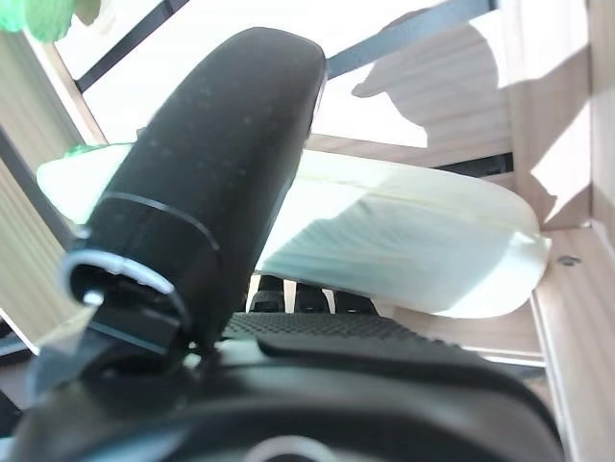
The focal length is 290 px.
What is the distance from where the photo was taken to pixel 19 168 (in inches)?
6.90

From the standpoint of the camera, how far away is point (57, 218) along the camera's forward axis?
187 mm

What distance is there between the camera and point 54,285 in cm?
18.8
